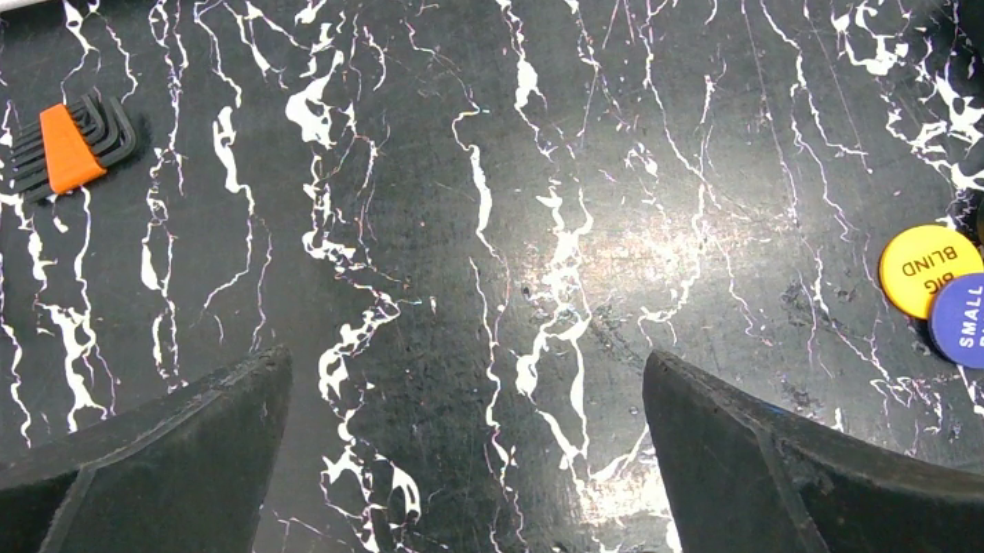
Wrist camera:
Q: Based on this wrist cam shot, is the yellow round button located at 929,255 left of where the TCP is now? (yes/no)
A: no
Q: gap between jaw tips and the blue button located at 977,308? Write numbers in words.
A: two hundred ninety-one millimetres
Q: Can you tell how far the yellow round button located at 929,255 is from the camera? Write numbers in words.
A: three hundred two millimetres
